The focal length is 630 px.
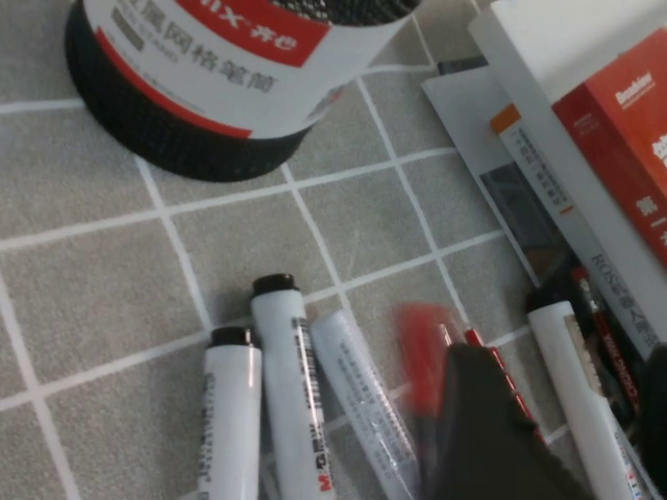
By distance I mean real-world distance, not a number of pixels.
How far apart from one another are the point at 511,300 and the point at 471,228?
3.1 cm

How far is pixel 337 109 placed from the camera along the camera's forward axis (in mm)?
235

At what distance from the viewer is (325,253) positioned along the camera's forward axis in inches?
8.25

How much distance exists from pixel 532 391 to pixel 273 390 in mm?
109

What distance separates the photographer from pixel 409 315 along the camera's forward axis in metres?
0.216

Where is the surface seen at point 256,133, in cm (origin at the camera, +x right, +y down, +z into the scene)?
(-2.0, -3.5, 17.9)

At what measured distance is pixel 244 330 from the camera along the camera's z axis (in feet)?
0.564

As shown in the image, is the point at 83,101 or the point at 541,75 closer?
the point at 83,101

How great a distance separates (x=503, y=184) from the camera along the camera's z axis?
0.864 feet

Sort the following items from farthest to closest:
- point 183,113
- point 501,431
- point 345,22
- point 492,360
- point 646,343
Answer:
point 646,343 → point 183,113 → point 345,22 → point 492,360 → point 501,431

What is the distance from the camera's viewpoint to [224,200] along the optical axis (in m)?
0.199

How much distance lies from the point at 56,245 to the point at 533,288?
6.85 inches

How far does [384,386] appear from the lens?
0.619ft

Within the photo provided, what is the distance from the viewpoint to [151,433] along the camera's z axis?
0.537 feet

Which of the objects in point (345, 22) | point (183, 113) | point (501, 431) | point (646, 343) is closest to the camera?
point (501, 431)

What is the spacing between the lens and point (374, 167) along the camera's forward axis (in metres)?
0.234

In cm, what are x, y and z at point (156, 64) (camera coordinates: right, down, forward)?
(-4.2, -4.8, 15.8)

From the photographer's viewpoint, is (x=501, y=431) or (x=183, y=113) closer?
(x=501, y=431)

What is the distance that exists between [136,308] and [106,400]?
0.026 m

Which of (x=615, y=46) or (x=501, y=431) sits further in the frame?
(x=615, y=46)

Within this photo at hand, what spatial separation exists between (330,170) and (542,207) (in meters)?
0.101

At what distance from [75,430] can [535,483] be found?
124 mm

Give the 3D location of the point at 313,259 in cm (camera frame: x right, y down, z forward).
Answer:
(-0.4, 0.0, 20.6)
